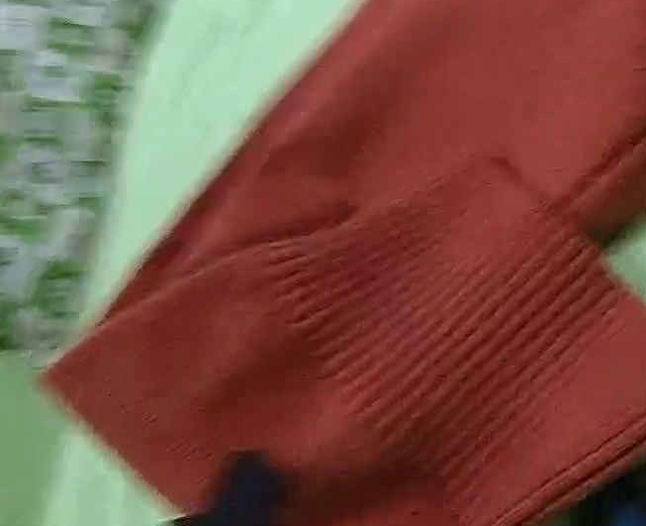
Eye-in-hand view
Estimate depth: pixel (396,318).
10.7 cm

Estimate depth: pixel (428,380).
10.0 cm

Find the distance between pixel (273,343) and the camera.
11.4 cm

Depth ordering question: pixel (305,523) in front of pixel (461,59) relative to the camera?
yes

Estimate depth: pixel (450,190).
11.4 cm

